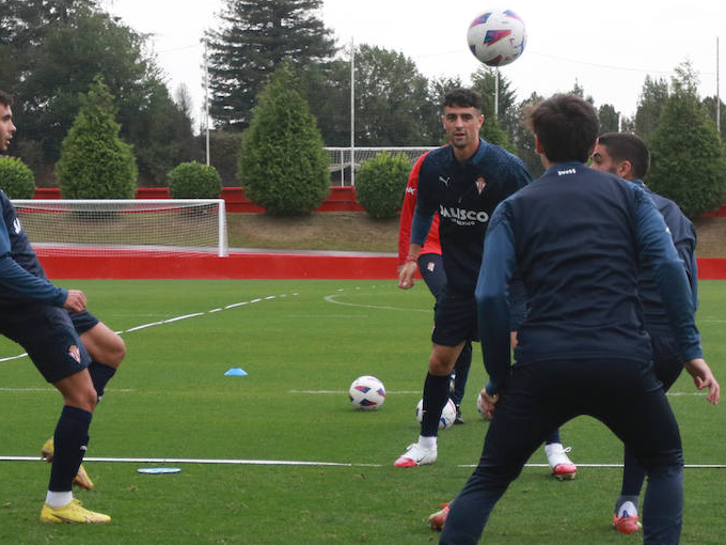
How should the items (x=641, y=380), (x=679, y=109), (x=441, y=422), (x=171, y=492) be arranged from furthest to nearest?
(x=679, y=109)
(x=441, y=422)
(x=171, y=492)
(x=641, y=380)

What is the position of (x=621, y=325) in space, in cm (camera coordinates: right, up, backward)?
(82, -17, -451)

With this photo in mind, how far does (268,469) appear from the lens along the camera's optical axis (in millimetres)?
8098

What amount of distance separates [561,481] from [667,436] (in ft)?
10.5

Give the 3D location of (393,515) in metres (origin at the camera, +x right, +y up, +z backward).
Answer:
(0.15, -1.16, -6.75)

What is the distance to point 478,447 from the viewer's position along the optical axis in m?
8.95

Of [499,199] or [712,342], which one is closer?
[499,199]

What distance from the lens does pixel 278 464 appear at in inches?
327

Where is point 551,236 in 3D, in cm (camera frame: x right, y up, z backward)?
(60, 11, -454)

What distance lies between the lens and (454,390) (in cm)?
1016

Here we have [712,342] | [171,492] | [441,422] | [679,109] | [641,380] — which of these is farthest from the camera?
[679,109]

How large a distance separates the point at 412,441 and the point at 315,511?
253cm

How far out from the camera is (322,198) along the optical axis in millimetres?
55114

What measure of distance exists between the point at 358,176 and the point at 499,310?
165ft

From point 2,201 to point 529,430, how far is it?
299 cm

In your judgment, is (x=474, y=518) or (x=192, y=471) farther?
(x=192, y=471)

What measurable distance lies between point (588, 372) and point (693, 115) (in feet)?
162

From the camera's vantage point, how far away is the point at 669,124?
5235cm

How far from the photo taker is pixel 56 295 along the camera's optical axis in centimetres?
631

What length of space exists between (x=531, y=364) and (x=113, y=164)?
165 ft

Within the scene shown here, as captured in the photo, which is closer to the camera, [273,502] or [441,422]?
[273,502]

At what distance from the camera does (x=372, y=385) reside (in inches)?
431

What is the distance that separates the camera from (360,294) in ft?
93.1
